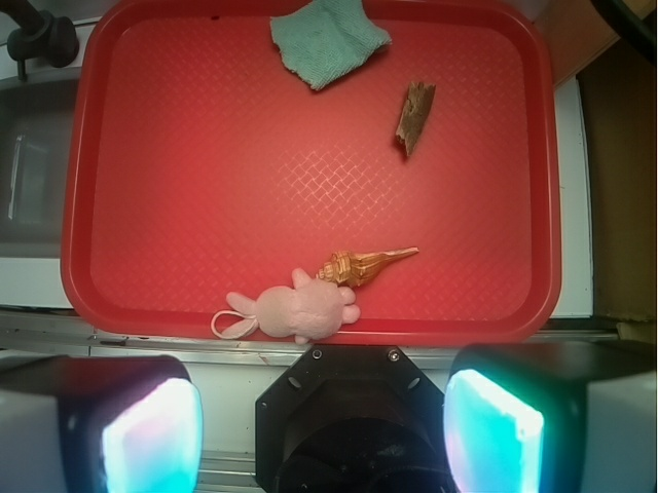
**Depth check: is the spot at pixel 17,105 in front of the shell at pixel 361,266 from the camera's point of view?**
No

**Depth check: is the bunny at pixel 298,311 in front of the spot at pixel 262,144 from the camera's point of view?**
Yes

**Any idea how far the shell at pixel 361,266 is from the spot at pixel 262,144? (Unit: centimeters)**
13.5 cm

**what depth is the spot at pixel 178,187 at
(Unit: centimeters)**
28.9 cm

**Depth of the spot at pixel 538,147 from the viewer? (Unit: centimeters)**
28.1 cm

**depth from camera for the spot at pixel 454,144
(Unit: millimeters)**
288 mm

